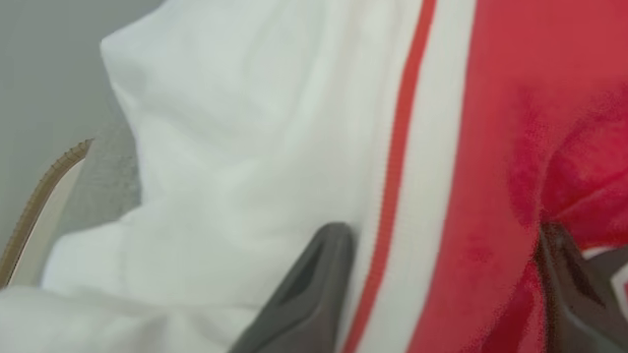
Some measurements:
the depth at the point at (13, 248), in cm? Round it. 49
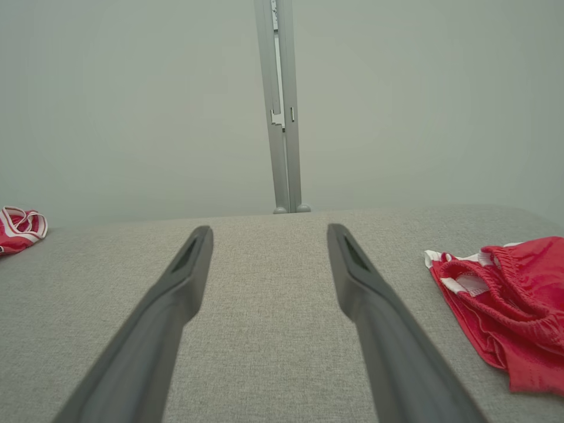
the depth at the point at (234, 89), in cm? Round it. 69
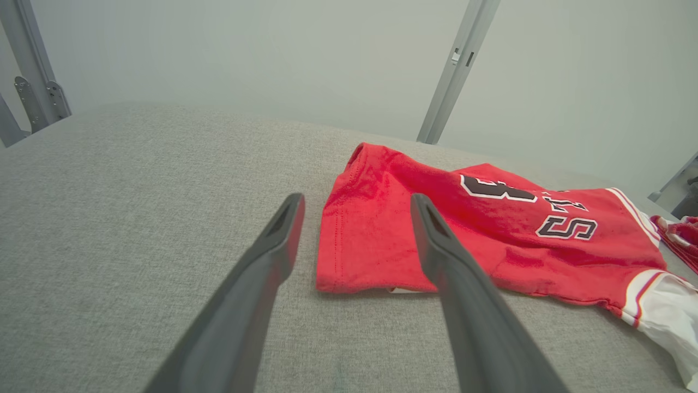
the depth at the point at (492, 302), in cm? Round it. 6
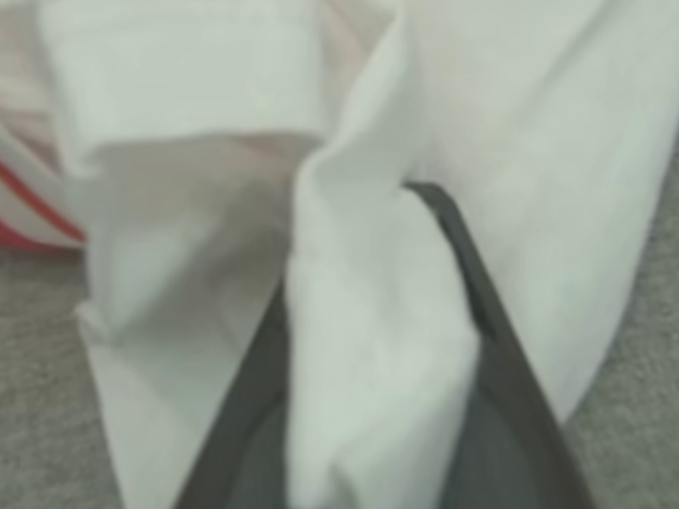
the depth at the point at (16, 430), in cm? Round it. 11
